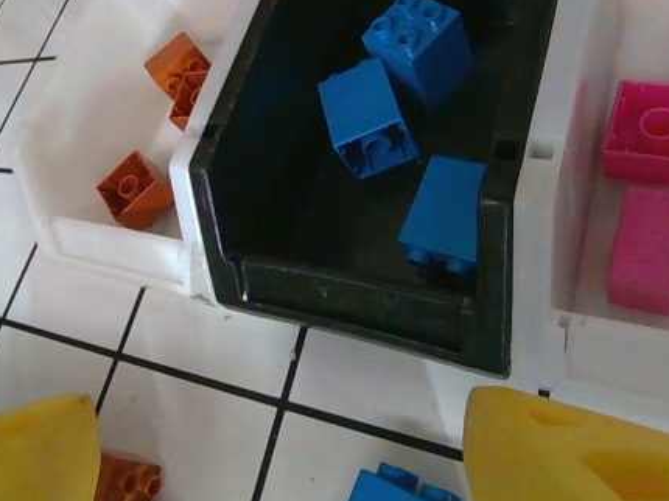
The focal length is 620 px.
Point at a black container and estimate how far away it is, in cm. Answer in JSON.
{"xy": [301, 237], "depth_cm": 29.1}
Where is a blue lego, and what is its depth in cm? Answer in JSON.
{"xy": [369, 136], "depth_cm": 27.0}
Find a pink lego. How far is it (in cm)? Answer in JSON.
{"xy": [657, 262], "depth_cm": 18.8}
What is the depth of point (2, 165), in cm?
44.7
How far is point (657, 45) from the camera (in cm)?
25.1
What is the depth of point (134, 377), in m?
0.30
